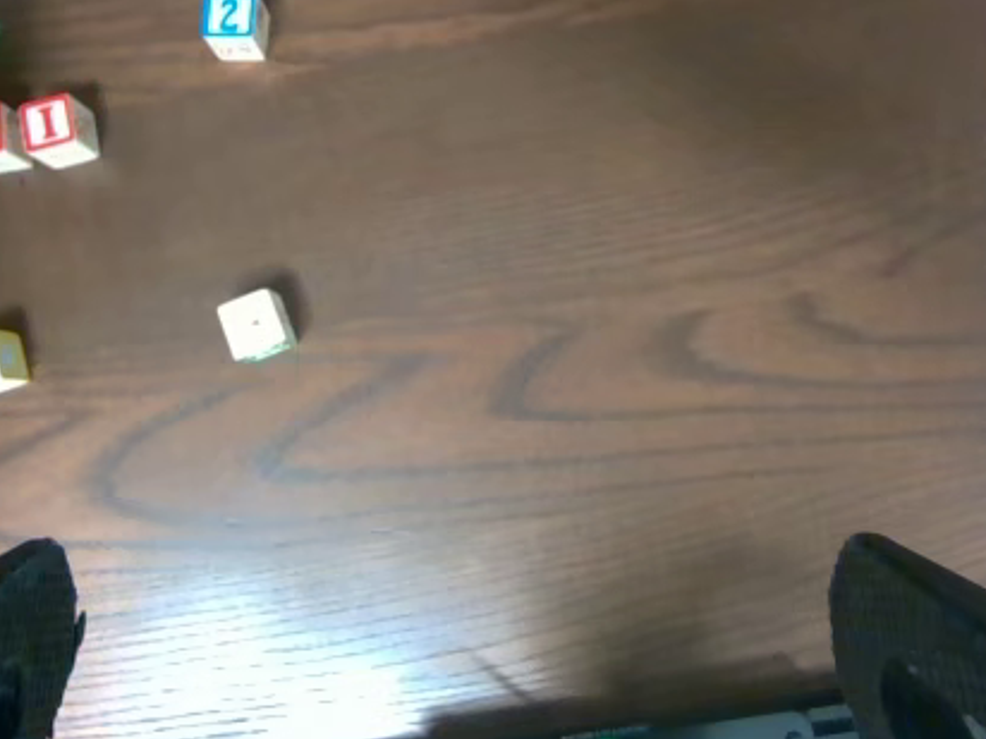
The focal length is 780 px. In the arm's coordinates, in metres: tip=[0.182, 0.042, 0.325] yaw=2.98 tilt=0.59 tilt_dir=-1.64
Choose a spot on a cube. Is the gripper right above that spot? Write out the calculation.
Cube: at (238, 20)
Spot straight below the gripper: (480, 473)
Error right in the image ≈ -0.136 m
Error up in the image ≈ 0.251 m
Image right, in the arm's axes = (cos(yaw), sin(yaw)) = (cos(2.98), sin(2.98)) = (-0.987, 0.161)
Image up, in the arm's axes = (-sin(yaw), cos(yaw)) = (-0.161, -0.987)
Move = error right * image right + error up * image up = -0.136 * (-0.987, 0.161) + 0.251 * (-0.161, -0.987) = (0.094, -0.270) m
New position = tip + move = (0.182, 0.042) + (0.094, -0.270) = (0.276, -0.228) m
Length of the move = sqrt(0.094^2 + (-0.270)^2) = 0.286 m
Lined up (within 0.02 m)? 0.286 >= 0.02, so no
